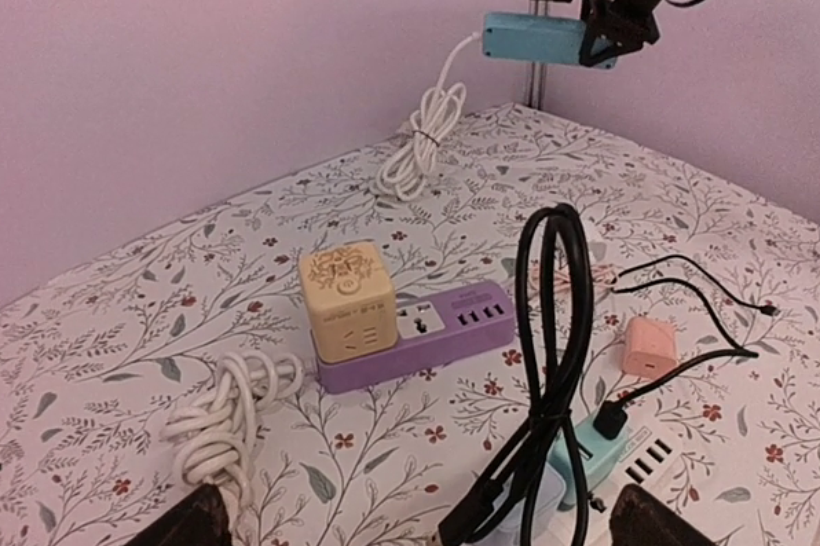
Input: Sorting items by how far they are from the camera, closest first, does the black plug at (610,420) come after the purple power strip?
(A) no (B) yes
Output: (A)
Input: If the black plug and the purple power strip are sorted by x with reverse=True, which ends up last, the purple power strip or the black plug?
(A) the purple power strip (B) the black plug
Output: (A)
Input: If a robot misplaced the black plug onto the purple power strip's location, which direction in the image fixes it, right or left?
(A) right (B) left
Output: (A)
Input: A helper must lay a rope straight from the camera to one object. Which requires the longest rope, the purple power strip or the black plug?
(A) the black plug (B) the purple power strip
Output: (B)
